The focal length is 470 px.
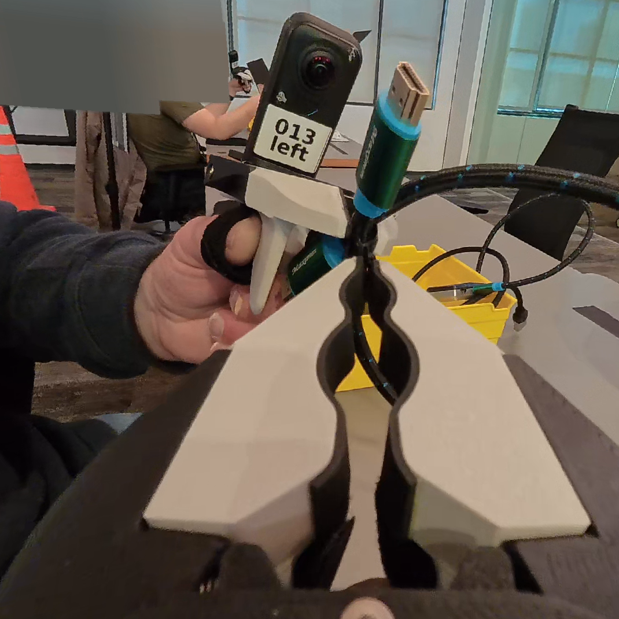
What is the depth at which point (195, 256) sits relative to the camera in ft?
0.81

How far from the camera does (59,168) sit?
14.791 ft

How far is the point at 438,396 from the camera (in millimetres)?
83

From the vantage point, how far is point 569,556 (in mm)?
57

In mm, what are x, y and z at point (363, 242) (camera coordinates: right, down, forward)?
(19, -22, 156)

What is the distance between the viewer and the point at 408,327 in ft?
0.33

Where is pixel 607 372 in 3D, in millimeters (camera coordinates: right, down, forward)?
(394, 83, 568)

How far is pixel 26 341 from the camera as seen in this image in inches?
15.31

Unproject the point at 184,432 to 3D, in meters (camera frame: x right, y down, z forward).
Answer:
(-0.020, 0.020, 0.080)

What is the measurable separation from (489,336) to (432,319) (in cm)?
47.8

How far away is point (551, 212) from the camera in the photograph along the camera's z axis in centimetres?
131.0

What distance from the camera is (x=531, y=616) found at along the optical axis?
4.8cm

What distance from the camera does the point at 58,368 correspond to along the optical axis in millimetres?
1819
